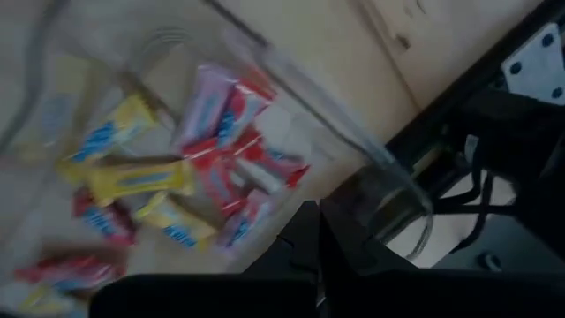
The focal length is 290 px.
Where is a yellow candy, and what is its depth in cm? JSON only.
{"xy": [124, 179], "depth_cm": 18.9}
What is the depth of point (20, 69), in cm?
15.3
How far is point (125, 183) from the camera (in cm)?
19.1
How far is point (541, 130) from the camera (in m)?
0.172
